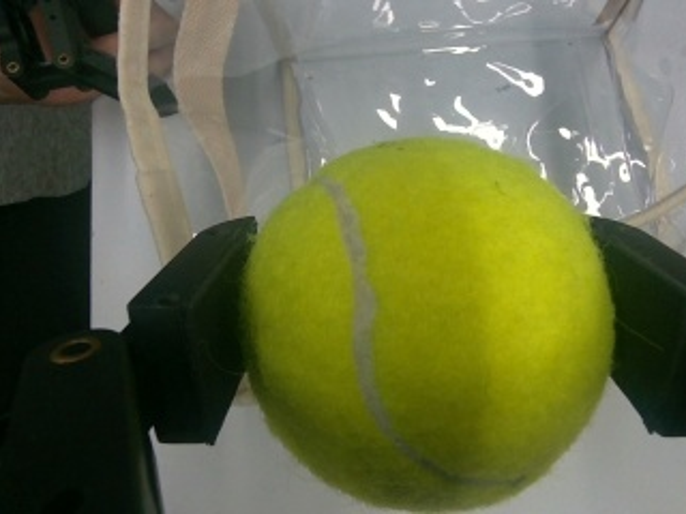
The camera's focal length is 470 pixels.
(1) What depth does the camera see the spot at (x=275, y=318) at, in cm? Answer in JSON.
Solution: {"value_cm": 7.8}
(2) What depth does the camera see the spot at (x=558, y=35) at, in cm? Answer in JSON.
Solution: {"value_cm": 33.3}
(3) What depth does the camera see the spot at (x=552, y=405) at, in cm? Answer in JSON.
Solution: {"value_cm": 6.8}
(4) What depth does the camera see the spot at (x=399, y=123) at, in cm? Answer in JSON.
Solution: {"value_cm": 33.2}
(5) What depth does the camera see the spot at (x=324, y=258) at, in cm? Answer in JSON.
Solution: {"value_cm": 7.4}
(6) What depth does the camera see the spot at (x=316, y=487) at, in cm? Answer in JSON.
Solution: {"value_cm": 28.6}
